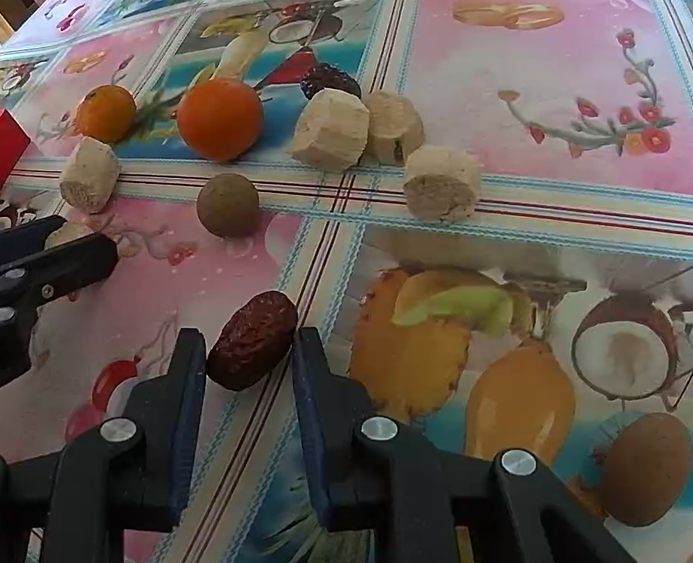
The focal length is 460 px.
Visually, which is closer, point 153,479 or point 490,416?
point 153,479

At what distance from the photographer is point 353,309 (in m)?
0.134

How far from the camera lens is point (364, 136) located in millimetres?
143

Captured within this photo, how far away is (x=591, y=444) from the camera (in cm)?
10.0

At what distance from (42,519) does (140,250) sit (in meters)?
0.124

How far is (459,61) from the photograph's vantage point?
17.0 cm

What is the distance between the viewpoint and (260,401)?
4.99 inches

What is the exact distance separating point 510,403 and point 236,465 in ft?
0.243

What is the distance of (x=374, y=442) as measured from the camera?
0.255 feet

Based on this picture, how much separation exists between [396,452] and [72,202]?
0.570ft

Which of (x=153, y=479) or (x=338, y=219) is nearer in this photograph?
(x=153, y=479)

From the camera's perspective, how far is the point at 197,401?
0.314ft

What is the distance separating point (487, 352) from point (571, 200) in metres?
0.055

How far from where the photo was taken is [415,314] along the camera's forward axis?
129mm

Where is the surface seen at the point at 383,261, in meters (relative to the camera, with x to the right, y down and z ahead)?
(0.011, -0.006, 0.139)

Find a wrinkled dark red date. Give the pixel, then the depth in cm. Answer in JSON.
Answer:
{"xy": [251, 350], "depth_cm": 11.3}

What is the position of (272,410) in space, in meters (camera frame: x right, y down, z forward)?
(-0.019, 0.036, 0.125)
